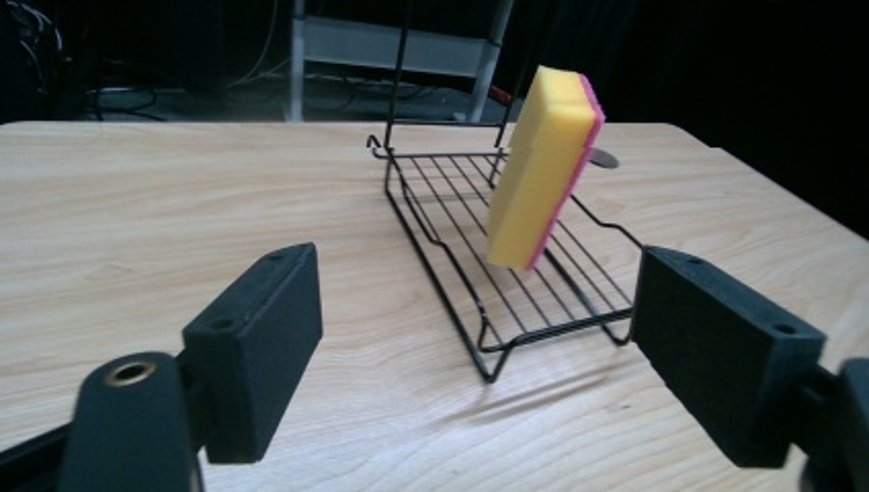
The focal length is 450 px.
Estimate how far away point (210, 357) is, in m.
0.064
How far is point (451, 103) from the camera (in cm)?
219.8
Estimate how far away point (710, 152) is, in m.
0.627
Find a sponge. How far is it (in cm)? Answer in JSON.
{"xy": [544, 165], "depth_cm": 23.8}
